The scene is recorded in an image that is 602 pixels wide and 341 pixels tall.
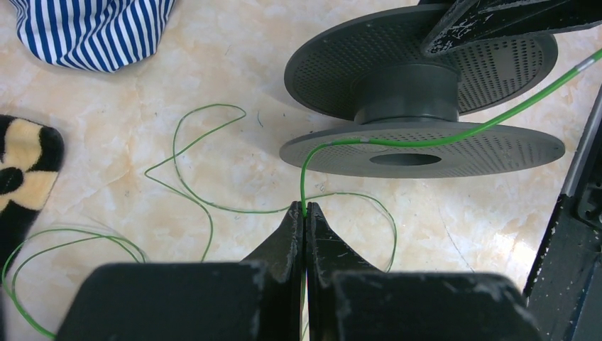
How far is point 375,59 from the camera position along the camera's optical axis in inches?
7.66

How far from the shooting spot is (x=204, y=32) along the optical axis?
0.340m

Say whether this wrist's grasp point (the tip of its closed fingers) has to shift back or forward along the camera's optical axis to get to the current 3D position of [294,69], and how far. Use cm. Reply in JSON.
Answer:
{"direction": "forward", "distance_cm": 7.5}

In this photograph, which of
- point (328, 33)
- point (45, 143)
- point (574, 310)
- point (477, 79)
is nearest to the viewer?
point (328, 33)

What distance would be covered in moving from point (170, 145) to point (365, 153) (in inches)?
8.34

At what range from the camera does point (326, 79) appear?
0.227m

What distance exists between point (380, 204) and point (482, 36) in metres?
0.214

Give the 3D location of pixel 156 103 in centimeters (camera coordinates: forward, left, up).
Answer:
(32.3, 15.8, 7.1)

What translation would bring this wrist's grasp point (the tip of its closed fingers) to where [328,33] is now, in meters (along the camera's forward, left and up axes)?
(0.034, -0.013, 0.101)

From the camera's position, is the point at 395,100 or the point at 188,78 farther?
the point at 188,78

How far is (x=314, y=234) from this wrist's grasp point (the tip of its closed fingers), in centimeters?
4.9

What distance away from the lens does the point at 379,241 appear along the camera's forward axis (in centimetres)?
33.7

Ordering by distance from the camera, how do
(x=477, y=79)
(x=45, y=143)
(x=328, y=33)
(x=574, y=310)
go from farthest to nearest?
(x=574, y=310) > (x=45, y=143) > (x=477, y=79) > (x=328, y=33)

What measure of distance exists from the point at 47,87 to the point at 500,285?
1.345 ft

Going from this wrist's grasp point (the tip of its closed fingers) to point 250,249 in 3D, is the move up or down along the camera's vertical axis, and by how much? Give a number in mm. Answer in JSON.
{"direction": "down", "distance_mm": 62}

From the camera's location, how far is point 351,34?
7.06 inches

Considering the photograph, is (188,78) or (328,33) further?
(188,78)

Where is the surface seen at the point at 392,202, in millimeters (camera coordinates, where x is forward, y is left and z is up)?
(345, -97, -35)

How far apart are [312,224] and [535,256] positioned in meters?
0.377

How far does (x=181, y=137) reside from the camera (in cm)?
32.2

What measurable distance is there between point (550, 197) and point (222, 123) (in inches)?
15.80

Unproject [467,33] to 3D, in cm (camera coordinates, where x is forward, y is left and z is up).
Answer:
(15.6, -8.3, 7.1)

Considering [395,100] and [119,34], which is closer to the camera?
[395,100]

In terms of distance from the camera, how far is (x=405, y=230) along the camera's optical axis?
34.3 centimetres

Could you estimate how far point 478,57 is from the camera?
185 mm

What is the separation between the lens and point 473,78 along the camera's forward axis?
20.8 centimetres

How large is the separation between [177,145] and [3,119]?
15.1 cm
